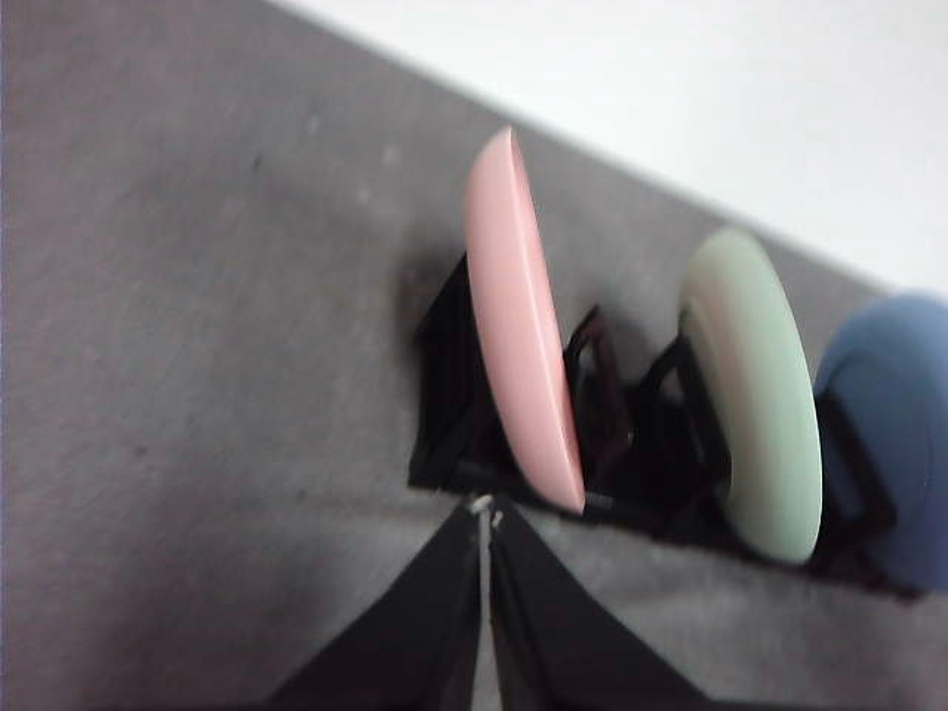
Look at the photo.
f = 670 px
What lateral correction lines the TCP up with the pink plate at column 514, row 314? 1.1 centimetres right
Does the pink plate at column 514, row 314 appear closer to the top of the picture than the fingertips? yes
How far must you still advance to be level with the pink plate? 14.6 centimetres
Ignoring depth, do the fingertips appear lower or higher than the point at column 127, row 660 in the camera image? higher
